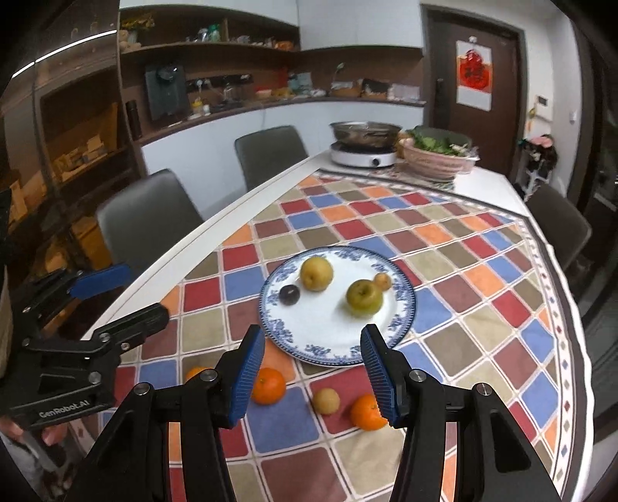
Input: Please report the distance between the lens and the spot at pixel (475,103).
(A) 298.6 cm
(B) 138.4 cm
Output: B
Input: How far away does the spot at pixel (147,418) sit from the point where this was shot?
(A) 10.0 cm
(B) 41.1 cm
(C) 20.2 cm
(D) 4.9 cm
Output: D
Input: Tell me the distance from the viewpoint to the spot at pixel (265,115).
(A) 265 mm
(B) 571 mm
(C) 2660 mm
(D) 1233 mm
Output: D
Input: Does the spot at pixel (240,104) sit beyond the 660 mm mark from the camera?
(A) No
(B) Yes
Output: B
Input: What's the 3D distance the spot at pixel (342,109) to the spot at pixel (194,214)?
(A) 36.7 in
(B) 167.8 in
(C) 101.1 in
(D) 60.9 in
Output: D
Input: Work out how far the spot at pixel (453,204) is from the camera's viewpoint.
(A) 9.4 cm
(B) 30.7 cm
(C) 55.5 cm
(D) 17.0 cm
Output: C
